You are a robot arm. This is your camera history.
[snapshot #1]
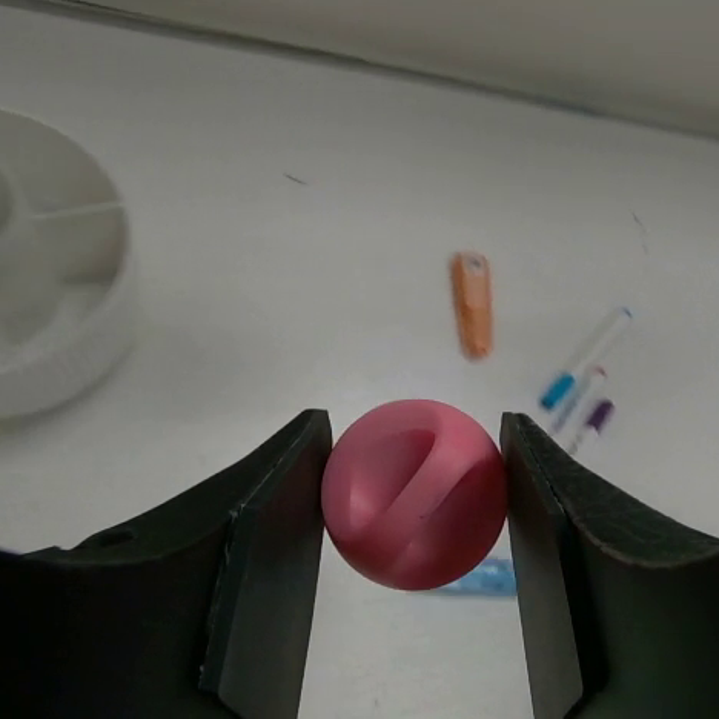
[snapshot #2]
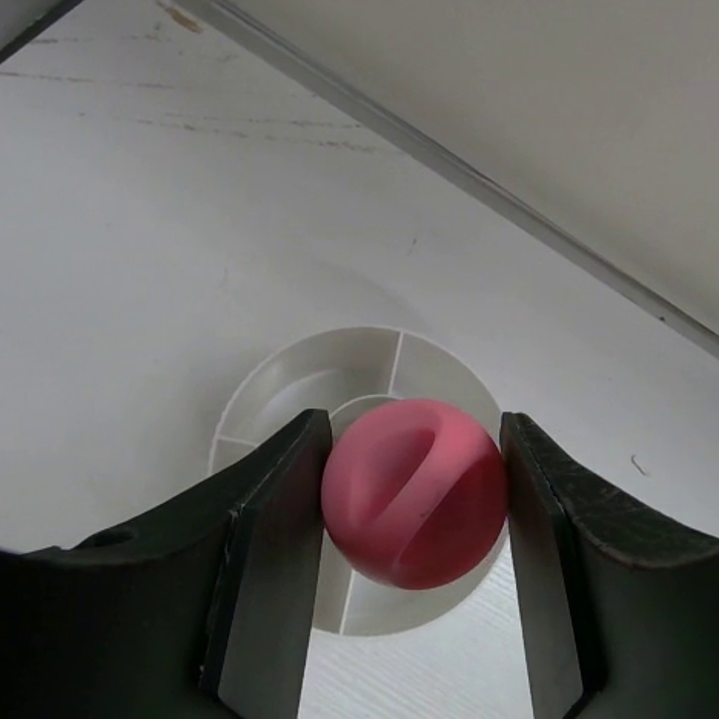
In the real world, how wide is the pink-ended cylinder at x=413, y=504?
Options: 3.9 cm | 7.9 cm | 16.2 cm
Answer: 3.9 cm
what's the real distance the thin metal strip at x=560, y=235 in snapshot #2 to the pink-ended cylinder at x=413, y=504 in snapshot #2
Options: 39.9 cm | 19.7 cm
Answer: 39.9 cm
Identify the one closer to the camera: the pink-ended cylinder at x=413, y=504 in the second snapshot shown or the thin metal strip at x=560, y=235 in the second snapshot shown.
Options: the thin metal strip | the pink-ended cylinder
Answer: the pink-ended cylinder
